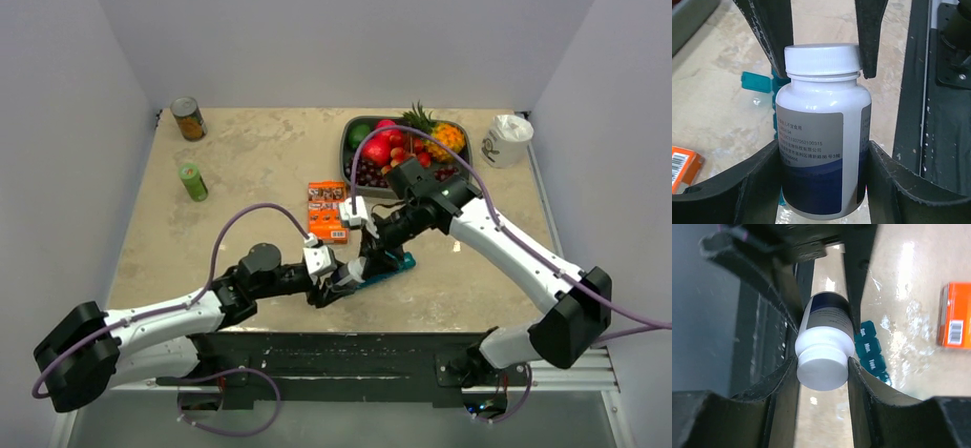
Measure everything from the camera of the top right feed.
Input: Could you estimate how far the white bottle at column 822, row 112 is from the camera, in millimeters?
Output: 101
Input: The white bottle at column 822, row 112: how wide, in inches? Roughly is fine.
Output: 2
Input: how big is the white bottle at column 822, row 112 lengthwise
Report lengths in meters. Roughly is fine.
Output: 0.09
